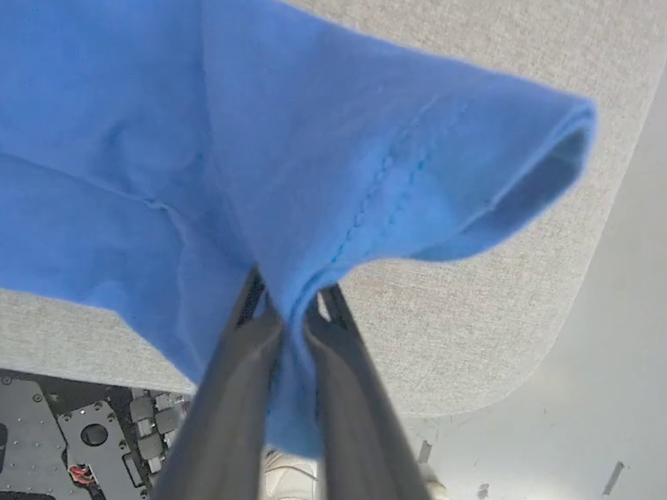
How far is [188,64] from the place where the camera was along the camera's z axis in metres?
0.154

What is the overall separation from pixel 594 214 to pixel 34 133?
29.7cm

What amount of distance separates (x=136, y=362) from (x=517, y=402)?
0.776 m

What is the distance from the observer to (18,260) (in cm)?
15.9

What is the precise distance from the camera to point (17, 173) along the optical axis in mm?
148

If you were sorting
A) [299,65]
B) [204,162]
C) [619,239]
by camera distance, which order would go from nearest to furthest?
[299,65], [204,162], [619,239]

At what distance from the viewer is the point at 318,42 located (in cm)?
13.8

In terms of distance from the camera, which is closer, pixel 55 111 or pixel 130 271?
pixel 55 111

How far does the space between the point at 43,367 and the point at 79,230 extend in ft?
0.264

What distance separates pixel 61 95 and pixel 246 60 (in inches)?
2.74

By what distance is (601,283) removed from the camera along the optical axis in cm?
82.7

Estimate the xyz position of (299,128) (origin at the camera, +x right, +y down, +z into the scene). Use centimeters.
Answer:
(-1.0, -3.5, 12.5)

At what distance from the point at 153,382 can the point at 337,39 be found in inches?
7.14

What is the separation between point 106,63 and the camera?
0.476ft

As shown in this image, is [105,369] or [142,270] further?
[105,369]

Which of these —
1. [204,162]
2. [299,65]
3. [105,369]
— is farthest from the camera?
[105,369]

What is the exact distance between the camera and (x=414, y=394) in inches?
10.37

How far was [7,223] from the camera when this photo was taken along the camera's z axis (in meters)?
0.153

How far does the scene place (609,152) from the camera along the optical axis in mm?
269

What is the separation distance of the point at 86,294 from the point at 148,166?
0.062 meters

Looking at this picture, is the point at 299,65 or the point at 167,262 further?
the point at 167,262

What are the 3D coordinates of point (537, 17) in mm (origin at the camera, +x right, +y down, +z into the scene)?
(100, -114, 219)

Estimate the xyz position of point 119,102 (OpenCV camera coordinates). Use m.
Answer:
(-0.078, -0.055, 0.149)
